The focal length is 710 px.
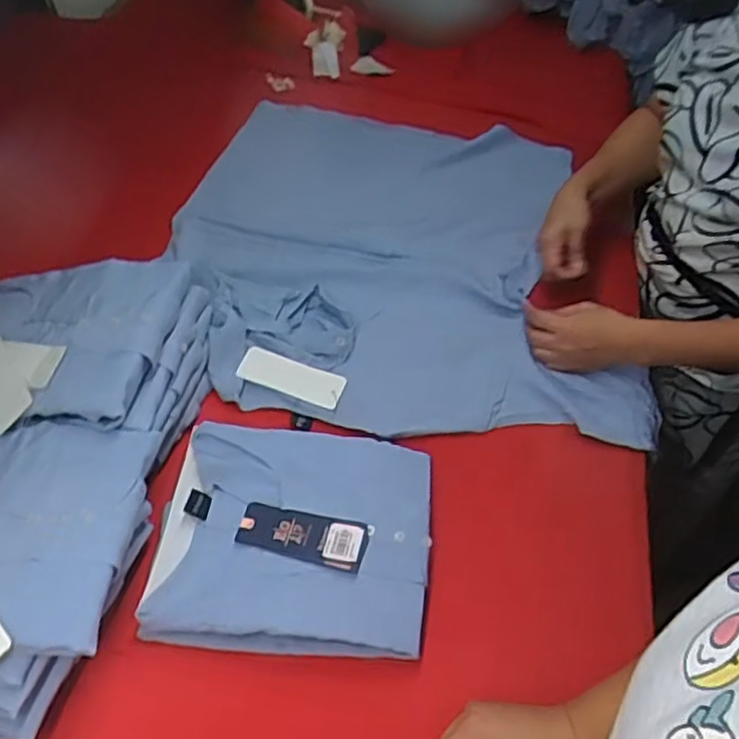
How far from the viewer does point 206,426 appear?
751 mm

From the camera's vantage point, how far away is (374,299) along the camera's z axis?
2.962 feet

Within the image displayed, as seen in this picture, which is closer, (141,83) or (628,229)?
(628,229)

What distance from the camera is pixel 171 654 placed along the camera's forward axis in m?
0.637

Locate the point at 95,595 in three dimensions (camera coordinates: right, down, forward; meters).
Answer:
(-0.207, 0.171, 0.540)

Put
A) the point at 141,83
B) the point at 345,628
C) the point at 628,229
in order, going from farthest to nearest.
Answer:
the point at 141,83, the point at 628,229, the point at 345,628

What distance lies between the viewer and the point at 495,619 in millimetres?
761

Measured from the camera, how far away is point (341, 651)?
0.634m

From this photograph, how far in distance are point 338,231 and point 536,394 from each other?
347 millimetres

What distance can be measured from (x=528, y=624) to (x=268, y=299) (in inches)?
18.90

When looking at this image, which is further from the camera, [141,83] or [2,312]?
[141,83]

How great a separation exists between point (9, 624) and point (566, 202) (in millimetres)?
745

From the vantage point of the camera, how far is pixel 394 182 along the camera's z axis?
3.379ft

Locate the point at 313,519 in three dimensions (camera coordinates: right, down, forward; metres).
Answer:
(-0.054, 0.144, 0.687)

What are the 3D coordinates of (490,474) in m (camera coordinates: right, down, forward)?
(0.130, 0.113, 0.765)

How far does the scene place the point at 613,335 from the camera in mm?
806

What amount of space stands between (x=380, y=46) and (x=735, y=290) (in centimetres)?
77.5

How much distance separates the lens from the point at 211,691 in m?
0.619

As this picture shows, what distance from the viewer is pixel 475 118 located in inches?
46.43

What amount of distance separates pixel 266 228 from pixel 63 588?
585mm

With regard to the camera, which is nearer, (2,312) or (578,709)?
(578,709)

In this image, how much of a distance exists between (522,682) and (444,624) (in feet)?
0.343

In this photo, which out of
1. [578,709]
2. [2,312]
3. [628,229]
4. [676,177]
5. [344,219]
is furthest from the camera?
[628,229]
